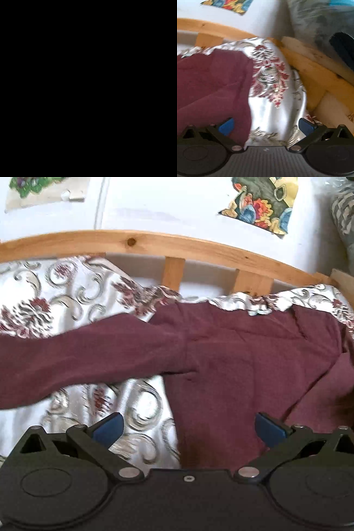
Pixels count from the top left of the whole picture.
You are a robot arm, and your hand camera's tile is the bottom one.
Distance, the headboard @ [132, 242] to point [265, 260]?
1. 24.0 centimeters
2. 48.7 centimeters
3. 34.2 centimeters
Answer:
3
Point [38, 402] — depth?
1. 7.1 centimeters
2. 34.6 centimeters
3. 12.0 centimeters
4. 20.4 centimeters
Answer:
4
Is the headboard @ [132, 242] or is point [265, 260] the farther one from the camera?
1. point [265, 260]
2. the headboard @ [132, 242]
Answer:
1
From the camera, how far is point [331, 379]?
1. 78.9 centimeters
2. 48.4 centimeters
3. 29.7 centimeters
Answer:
3
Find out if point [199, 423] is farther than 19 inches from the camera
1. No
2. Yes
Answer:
1
